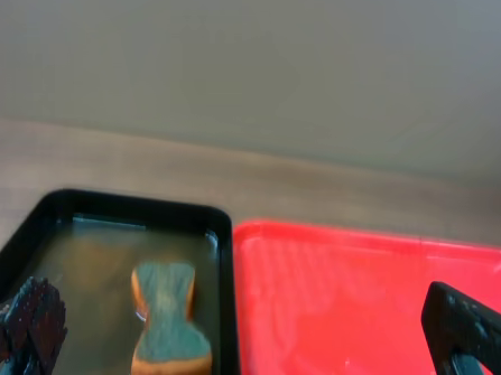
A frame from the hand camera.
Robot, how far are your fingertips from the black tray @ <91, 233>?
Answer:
31.4 cm.
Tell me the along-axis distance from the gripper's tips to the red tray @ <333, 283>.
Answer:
21.5 cm.
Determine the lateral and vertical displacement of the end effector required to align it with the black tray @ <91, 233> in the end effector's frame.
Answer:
Left 15.3 cm, down 14.3 cm.
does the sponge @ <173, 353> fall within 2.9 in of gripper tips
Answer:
Nope.
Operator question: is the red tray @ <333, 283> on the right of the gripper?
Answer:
Yep.
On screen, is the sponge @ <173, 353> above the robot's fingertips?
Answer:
Nope.
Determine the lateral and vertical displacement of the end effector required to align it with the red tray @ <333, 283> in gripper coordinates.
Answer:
Right 9.3 cm, down 19.3 cm.
